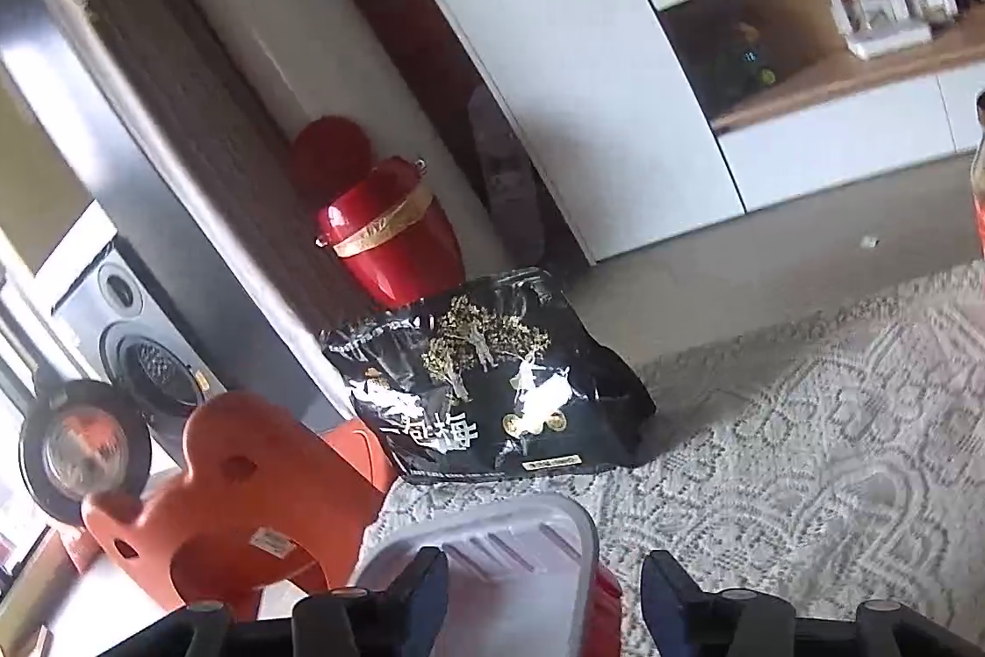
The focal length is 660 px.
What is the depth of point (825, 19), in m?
1.418
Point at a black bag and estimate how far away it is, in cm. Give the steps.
Position in the image: (486, 380)
Opposite edges: (457, 289), (525, 476)
Apparent size = sqrt((525 - 457)^2 + (476 - 289)^2) = 199 px
Physical size: about 15.0 cm
Distance from the camera = focal length * physical size / apparent size = 660 * 15.0 / 199 = 49.7 cm
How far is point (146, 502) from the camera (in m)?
0.630
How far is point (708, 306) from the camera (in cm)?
135.4
